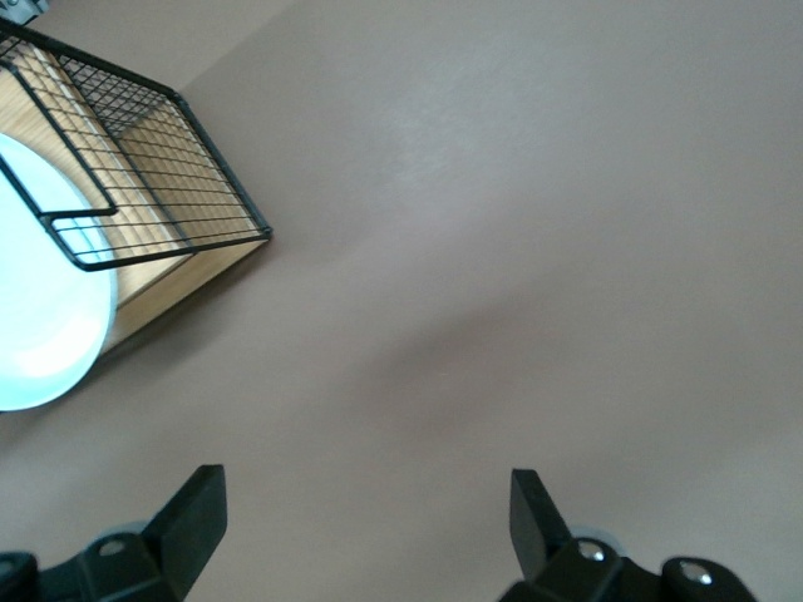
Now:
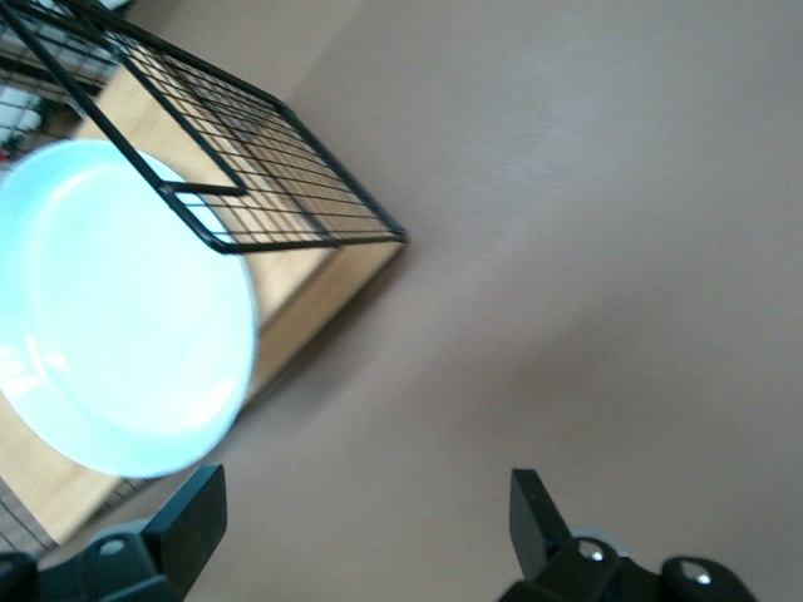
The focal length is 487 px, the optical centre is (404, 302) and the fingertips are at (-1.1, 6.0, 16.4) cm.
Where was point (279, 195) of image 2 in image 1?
[149, 206]
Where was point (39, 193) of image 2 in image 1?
out of view
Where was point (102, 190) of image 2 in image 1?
out of view
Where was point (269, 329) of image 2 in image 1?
[129, 304]
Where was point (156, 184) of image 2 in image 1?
[37, 214]
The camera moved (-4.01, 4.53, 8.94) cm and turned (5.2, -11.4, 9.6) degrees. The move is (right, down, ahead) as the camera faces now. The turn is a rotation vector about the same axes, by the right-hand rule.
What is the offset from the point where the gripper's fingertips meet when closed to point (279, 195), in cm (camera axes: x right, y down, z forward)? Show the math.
Match in image 1: (149, 206)
Lens distortion: small
With the camera's turn undone = (149, 206) rotated by (-5.2, 11.4, -9.6) degrees = (256, 289)
Disparity in y = 289 - 195 = 94 px
Pixels from centre = 289 - 302 = -13 px
Depth = (focal length × move down - pixels from centre × move ahead) / disparity = (487 × 4.53 - (-13) × 8.94) / 94 = (2206.11 - (-116.22)) / 94 = 2322.33 / 94 = 24.7 cm
Right of the camera = (x - centre x) × depth / focal length = (279 - 404) × 24.7 / 487 = -6.3 cm
Down from the camera = (y - centre y) × depth / focal length = (195 - 302) × 24.7 / 487 = -5.4 cm
From the fingertips = (right, down, depth) - fingertips = (-6.3, -5.4, 24.7) - (-1.1, 6.0, 16.4) = (-5.2, -11.4, 8.3) cm
Would the fingertips close on that exact spot? no
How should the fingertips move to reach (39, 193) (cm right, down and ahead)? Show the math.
Match in image 1: out of view, so can't triangulate
Depth ≈ 27.5 cm
Right of the camera ≈ -20.9 cm
Down from the camera ≈ -6.3 cm
From the fingertips = (right, down, depth) - fingertips = (-20.9, -6.3, 27.5) - (-1.1, 6.0, 16.4) = (-19.8, -12.3, 11.1) cm
Would the fingertips close on that exact spot? no
